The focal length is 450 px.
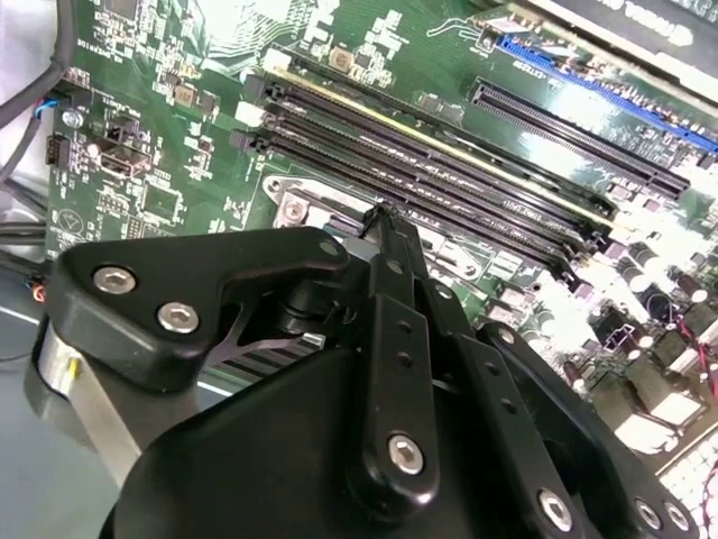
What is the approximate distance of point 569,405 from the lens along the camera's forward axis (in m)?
0.103

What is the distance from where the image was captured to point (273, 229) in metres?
0.109

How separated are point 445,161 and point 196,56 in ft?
0.346

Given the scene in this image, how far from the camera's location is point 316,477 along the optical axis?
0.208 ft

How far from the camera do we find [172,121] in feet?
0.603

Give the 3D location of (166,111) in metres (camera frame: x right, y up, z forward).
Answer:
(-0.079, 0.063, 0.182)

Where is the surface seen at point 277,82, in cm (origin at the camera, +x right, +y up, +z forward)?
(-2.9, 6.7, 16.1)

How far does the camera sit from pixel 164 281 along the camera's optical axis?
7.9 centimetres

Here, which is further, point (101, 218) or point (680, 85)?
point (101, 218)

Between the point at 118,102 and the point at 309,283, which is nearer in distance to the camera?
the point at 309,283

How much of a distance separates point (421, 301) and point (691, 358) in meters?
0.154

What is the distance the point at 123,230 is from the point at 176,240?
14.3cm

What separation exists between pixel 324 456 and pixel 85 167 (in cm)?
18.9

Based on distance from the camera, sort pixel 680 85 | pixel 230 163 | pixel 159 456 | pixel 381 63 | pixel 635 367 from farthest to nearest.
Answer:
pixel 635 367 > pixel 230 163 > pixel 381 63 > pixel 680 85 > pixel 159 456

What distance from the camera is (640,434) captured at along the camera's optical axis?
20.2 centimetres

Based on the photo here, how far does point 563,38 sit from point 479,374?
2.96 inches

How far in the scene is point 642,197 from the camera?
0.587 ft

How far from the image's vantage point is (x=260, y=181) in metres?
0.193

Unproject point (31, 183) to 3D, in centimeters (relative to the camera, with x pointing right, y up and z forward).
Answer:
(-16.5, 4.2, 22.3)

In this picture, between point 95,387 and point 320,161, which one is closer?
point 95,387

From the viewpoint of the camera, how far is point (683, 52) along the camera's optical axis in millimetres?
95

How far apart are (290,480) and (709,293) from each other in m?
0.216

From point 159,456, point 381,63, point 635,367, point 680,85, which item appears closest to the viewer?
point 159,456
